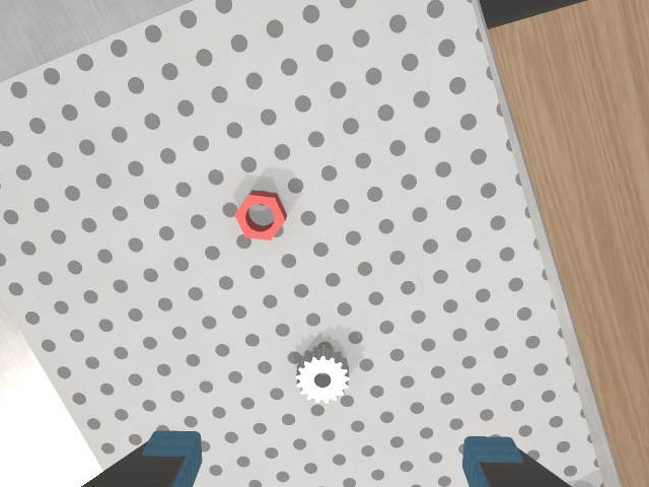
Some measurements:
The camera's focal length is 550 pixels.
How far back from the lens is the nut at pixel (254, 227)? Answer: 321 mm.
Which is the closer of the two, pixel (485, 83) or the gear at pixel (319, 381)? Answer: Pixel (485, 83).
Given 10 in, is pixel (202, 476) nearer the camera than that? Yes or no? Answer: No.
